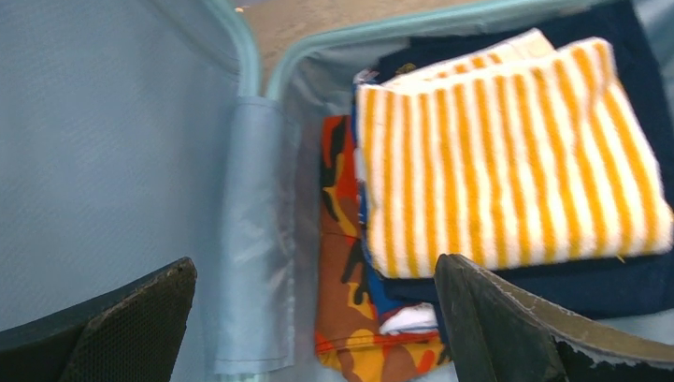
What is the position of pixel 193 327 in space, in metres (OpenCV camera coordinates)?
(-0.112, 0.106, 0.313)

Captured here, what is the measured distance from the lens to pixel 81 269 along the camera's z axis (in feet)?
0.774

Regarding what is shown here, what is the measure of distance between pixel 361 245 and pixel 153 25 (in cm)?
26.7

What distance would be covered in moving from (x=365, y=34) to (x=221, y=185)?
8.13 inches

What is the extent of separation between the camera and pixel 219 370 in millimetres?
317

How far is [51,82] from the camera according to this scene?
23.1 centimetres

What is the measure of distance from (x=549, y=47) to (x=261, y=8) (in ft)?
1.458

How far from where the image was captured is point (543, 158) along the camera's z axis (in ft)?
0.925

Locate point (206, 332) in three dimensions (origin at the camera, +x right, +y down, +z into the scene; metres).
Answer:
(-0.106, 0.114, 0.323)

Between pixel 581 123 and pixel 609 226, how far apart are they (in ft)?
0.248

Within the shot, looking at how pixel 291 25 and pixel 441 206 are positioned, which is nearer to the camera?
pixel 441 206

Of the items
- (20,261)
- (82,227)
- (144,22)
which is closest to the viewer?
(20,261)

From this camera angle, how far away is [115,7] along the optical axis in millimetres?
275

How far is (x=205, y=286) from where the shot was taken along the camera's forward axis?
0.330 meters

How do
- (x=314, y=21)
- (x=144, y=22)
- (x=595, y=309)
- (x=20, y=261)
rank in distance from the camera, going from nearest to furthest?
1. (x=20, y=261)
2. (x=595, y=309)
3. (x=144, y=22)
4. (x=314, y=21)

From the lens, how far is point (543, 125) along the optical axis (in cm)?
28.9

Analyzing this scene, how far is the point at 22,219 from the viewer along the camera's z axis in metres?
0.210

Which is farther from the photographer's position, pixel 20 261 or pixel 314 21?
pixel 314 21

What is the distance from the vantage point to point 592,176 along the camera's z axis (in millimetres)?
271

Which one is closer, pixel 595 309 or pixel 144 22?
pixel 595 309

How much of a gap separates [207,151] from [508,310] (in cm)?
31.0

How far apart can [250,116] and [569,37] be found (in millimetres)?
295

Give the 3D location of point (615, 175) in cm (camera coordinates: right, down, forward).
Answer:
(18.8, -1.0, 26.6)
